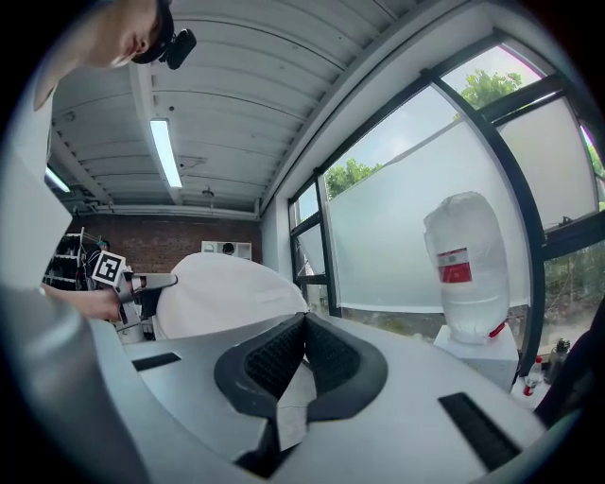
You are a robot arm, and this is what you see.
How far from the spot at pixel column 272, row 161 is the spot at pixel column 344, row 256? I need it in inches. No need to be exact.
73 in

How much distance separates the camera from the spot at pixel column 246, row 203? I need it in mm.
That's 3321 mm.

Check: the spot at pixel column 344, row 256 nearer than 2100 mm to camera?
yes

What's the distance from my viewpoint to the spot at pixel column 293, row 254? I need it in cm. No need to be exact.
Roughly 249 cm from the viewpoint.

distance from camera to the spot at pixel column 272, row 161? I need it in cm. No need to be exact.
It's about 212 cm away.

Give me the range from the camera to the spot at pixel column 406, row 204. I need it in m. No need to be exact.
Looks like 0.97 m.

